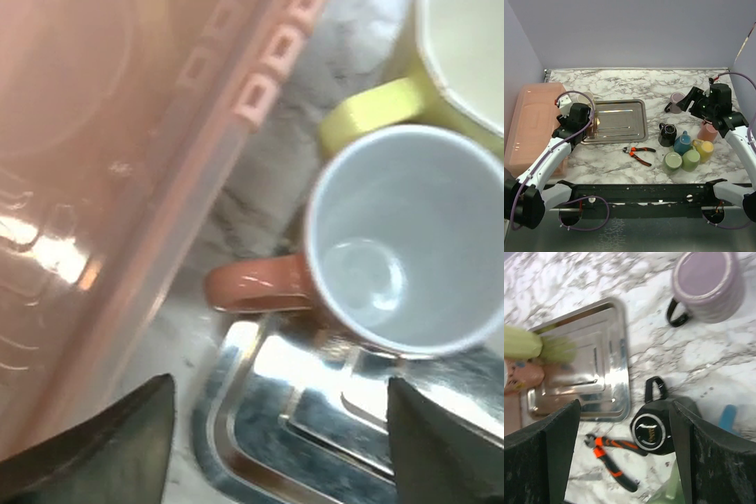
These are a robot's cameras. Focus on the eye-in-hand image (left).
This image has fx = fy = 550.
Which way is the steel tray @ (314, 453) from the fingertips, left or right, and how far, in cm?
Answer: 1.2 centimetres to the right
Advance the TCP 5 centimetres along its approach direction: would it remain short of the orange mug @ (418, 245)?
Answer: yes
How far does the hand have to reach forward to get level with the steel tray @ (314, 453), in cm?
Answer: 4.6 centimetres
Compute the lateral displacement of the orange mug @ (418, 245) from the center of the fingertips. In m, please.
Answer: 0.062 metres to the right
